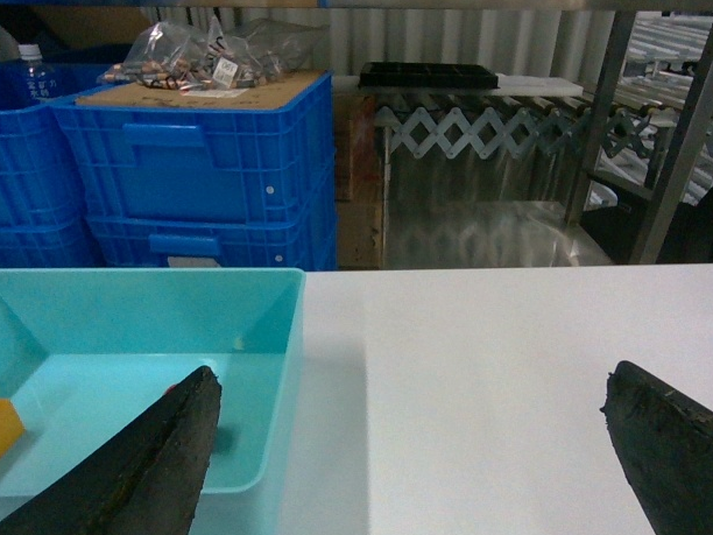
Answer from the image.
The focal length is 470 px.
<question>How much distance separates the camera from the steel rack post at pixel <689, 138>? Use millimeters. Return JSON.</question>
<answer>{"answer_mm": 929}</answer>
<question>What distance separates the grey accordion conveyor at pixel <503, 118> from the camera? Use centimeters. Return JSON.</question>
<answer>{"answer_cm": 150.6}</answer>
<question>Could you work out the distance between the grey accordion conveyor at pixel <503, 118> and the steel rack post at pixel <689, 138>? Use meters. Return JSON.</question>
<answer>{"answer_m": 0.648}</answer>
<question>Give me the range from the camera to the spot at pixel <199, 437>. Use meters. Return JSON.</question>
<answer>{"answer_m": 0.090}</answer>
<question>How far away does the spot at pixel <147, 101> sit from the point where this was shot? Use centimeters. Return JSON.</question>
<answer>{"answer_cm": 70.3}</answer>
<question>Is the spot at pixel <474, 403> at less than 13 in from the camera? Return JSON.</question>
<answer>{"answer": false}</answer>
